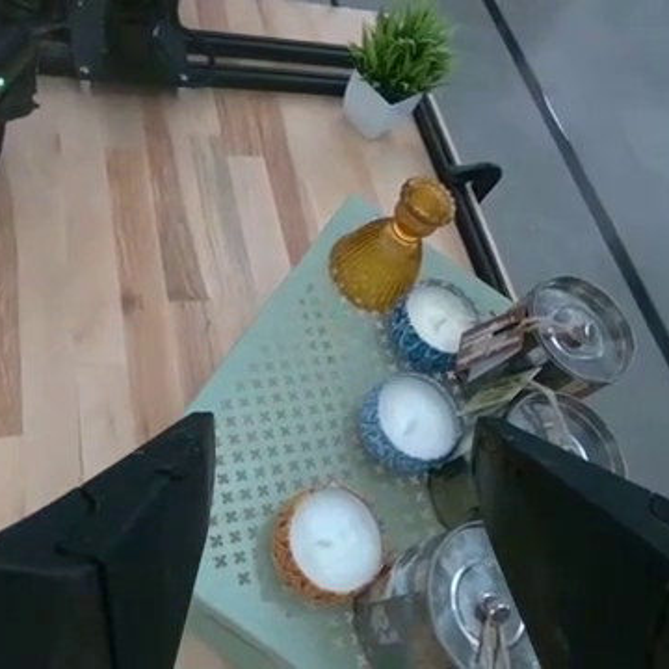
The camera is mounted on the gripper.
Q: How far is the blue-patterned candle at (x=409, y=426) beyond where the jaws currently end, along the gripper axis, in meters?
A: 0.235 m.
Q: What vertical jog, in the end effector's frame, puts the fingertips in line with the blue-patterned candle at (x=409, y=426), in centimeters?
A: Down by 12.7 cm.
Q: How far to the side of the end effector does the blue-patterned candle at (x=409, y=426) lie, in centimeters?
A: Right by 6.4 cm.
